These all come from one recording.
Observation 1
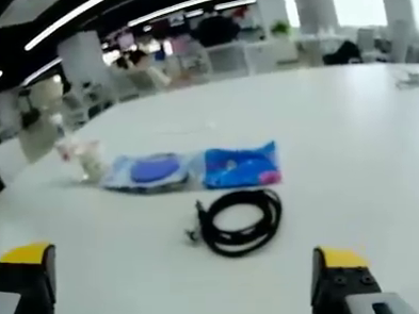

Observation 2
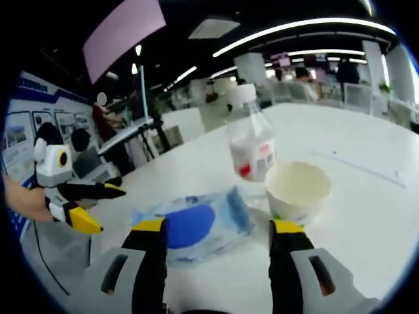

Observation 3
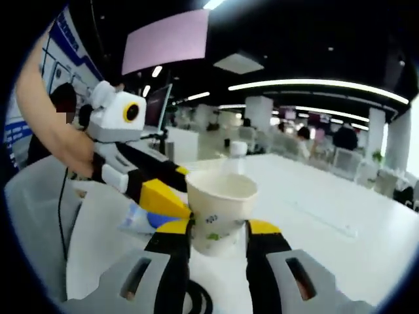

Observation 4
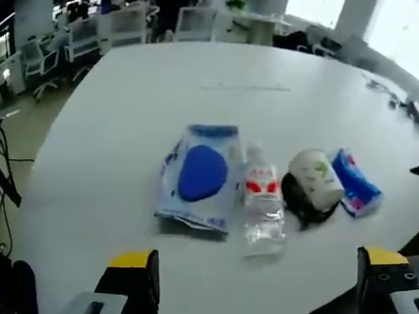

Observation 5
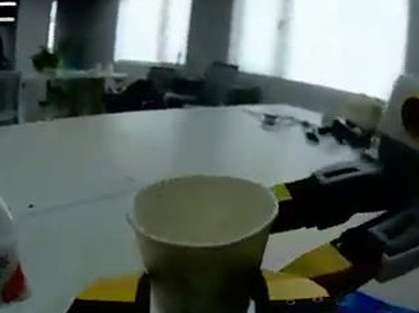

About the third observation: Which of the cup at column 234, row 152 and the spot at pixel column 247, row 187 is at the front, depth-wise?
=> The spot at pixel column 247, row 187.
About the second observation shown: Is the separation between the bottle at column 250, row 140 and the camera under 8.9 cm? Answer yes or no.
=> No.
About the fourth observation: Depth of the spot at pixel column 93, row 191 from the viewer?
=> 30.1 cm.
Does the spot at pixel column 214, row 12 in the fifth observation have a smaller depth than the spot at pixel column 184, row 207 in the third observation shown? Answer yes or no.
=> No.
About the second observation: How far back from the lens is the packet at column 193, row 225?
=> 19.0 cm.
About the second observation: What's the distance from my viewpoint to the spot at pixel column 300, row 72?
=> 156.8 cm.
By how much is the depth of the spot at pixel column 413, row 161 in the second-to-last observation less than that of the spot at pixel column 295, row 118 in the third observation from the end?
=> 249.9 cm.
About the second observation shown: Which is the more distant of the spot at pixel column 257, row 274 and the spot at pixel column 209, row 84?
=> The spot at pixel column 209, row 84.
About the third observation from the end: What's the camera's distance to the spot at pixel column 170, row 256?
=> 5.4 cm.
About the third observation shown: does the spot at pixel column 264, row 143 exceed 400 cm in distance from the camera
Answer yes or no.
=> No.
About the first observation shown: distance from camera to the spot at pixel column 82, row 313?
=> 19.2 cm.
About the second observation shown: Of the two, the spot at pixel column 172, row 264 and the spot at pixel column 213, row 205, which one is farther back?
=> The spot at pixel column 213, row 205.
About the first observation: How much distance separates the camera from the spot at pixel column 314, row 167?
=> 35.4 cm.
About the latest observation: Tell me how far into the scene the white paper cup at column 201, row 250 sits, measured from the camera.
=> 10.2 cm.
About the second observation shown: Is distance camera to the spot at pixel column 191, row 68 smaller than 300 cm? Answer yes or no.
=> No.
